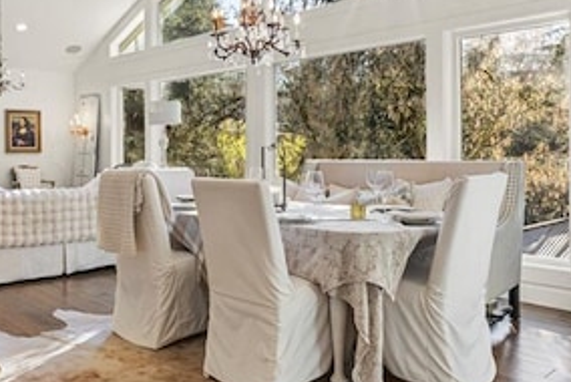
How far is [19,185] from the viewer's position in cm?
905

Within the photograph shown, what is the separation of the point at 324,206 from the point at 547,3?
244cm

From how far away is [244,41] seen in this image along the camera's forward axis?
13.7 feet

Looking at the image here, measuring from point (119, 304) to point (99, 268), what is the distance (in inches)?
78.8

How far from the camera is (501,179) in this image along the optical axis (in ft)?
9.87

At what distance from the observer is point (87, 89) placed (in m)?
9.56

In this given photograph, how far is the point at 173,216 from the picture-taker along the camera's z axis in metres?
3.46

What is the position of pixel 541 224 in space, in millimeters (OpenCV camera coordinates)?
(1875, 233, 4960)

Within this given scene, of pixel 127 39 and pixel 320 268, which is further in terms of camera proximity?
pixel 127 39

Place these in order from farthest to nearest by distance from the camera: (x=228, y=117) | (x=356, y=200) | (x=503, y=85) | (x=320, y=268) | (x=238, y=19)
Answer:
1. (x=228, y=117)
2. (x=503, y=85)
3. (x=238, y=19)
4. (x=356, y=200)
5. (x=320, y=268)

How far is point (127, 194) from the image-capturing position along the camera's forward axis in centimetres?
328

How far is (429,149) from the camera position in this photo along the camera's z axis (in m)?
5.42

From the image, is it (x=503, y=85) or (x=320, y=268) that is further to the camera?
(x=503, y=85)

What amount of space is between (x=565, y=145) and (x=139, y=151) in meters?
5.79

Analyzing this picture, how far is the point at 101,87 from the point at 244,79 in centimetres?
327

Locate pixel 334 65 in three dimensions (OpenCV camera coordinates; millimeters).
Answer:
(456, -1262, 6128)

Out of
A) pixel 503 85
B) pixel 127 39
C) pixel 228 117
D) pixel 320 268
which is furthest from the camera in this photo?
pixel 127 39

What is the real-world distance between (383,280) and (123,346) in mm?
1560

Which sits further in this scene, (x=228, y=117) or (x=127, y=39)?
(x=127, y=39)

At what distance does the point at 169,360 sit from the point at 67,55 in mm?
7384

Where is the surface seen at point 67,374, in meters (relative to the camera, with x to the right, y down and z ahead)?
(-1.09, 0.91, 2.92)

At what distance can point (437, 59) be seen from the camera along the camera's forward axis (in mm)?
5297

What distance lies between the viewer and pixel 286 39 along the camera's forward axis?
196 inches
